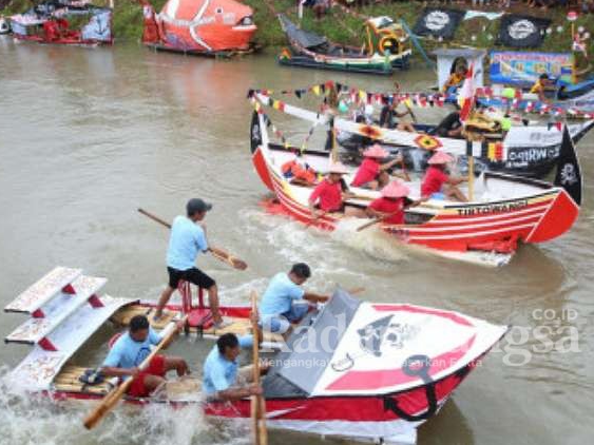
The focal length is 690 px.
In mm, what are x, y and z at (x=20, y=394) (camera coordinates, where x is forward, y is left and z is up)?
(6647, 2650, -1654)

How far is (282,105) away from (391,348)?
20.5 feet

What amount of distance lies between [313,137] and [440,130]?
162 inches

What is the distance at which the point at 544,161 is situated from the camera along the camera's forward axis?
12534 millimetres

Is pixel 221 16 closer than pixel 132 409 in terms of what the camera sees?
No

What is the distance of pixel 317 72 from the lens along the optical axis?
22.3m

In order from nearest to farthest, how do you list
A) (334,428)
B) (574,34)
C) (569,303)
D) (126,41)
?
(334,428)
(569,303)
(574,34)
(126,41)

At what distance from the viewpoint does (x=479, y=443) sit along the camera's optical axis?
640 centimetres

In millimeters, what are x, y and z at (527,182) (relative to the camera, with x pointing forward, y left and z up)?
(10555, -3537, 609)

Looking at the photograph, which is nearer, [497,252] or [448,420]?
[448,420]

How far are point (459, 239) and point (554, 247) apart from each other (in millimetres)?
1691

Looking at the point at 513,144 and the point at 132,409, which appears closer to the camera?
the point at 132,409

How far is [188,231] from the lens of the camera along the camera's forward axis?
7.20 m

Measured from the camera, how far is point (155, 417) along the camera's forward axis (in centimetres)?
635

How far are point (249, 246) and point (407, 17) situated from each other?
15989 mm

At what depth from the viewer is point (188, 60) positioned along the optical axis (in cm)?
2473

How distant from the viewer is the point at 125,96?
1989 cm

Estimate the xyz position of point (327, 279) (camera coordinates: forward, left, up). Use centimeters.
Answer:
(943, -42, -79)

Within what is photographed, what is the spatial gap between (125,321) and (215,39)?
731 inches

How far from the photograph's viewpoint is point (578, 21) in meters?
21.1

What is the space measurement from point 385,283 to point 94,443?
177 inches

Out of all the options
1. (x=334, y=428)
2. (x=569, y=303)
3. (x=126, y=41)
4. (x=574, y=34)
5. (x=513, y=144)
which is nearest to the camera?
(x=334, y=428)

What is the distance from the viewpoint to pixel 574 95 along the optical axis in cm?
1622
